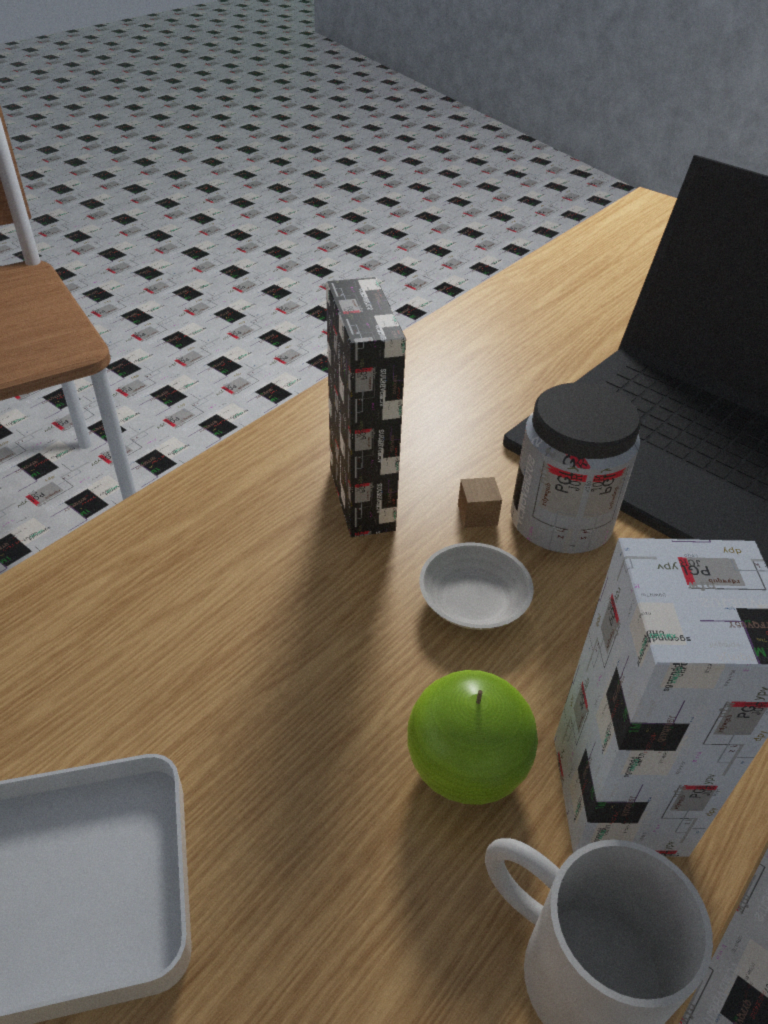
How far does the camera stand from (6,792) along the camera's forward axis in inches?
18.45

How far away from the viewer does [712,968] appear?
1.12 metres

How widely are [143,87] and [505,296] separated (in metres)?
3.68

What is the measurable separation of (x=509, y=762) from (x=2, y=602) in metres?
0.38

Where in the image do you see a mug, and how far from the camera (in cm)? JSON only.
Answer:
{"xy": [608, 932], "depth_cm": 42.8}

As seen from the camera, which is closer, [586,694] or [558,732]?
[586,694]

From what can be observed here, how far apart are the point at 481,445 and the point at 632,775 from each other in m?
0.38

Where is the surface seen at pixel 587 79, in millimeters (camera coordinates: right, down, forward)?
(794, -1689, 3161)

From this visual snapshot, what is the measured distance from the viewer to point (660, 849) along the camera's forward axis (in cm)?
45.6

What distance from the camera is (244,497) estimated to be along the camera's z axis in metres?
0.67

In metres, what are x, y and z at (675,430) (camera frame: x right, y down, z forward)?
(0.264, -0.074, 0.734)

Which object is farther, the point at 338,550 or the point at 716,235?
the point at 716,235

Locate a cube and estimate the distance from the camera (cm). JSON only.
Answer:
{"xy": [479, 502], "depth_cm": 63.6}

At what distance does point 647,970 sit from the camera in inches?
16.34

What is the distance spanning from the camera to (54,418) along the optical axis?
6.504 ft

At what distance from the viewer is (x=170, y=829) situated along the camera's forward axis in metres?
0.46

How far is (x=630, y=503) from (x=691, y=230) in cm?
28.8

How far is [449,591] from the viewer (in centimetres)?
59.8
